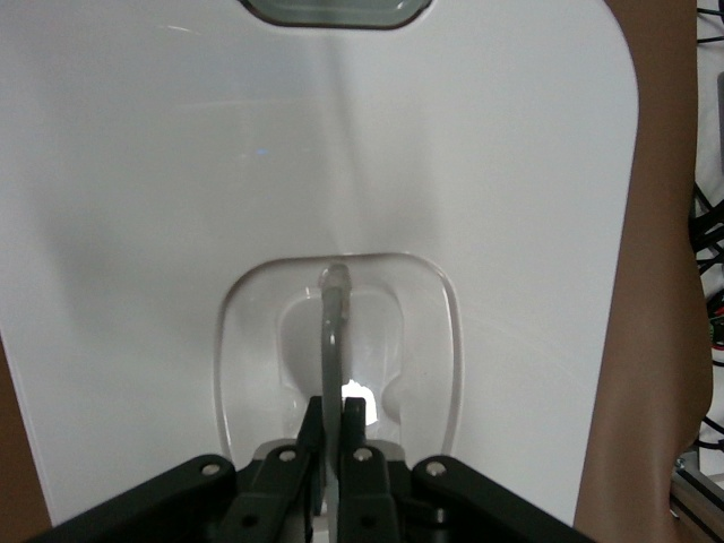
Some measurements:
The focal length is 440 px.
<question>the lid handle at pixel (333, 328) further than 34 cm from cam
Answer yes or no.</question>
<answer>No.</answer>
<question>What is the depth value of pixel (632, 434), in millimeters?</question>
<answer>468 mm.</answer>
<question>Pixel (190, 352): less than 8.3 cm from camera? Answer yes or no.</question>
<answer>No.</answer>
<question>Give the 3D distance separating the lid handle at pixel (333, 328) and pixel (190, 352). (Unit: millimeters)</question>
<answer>74 mm.</answer>
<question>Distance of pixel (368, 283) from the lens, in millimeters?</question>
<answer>182 mm.</answer>
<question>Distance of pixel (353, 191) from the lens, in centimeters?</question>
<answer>17.3 cm.</answer>
